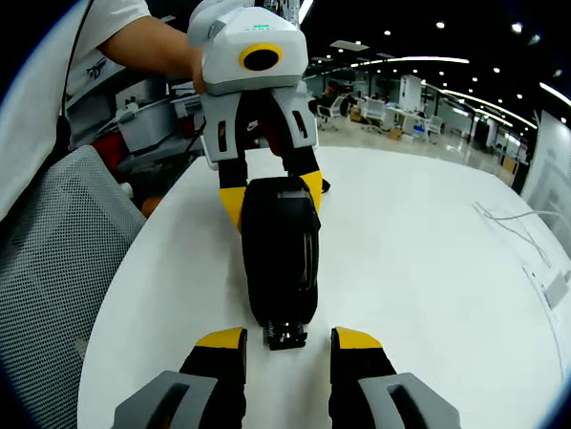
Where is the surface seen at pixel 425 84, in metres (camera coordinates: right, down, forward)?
(3.537, -3.442, 3.463)

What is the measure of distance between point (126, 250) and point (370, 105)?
179.43 inches

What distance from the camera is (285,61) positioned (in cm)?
11.3

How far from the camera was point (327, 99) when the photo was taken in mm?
3515

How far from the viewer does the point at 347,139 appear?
2870 millimetres

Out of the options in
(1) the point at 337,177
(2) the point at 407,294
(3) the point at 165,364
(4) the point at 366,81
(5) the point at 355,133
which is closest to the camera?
(3) the point at 165,364

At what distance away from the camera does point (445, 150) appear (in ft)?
9.731

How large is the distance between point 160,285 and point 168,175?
135.0 cm

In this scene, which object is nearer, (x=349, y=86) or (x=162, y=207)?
(x=162, y=207)

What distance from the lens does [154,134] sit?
93.6 centimetres

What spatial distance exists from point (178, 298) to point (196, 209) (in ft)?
0.482

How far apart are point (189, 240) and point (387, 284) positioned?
0.690ft

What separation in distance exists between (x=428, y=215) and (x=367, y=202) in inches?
3.80

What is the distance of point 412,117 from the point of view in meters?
3.113

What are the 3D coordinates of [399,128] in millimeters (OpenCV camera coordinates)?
(2262, -1767, 3336)

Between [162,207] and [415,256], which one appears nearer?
[415,256]

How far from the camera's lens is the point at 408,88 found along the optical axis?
358.6 centimetres

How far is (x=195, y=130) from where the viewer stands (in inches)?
40.57

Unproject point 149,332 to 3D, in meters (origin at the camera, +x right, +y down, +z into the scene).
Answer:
(-0.111, 0.092, 0.115)

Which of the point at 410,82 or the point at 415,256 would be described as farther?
the point at 410,82

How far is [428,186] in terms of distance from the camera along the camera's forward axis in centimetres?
31.1

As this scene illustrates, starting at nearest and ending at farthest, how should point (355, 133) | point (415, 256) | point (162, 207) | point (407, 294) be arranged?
point (407, 294) → point (415, 256) → point (162, 207) → point (355, 133)

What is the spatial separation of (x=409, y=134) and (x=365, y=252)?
169.30 inches
